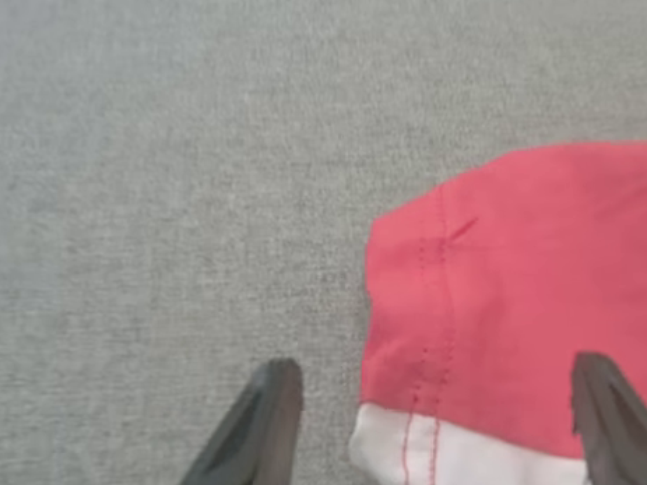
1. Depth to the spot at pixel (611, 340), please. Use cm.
roughly 13.2 cm
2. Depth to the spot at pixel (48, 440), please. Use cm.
roughly 14.3 cm
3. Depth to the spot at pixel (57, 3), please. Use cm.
roughly 26.2 cm
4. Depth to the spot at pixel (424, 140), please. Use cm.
roughly 20.1 cm
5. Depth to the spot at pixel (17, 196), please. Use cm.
roughly 19.0 cm
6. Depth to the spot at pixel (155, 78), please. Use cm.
roughly 22.4 cm
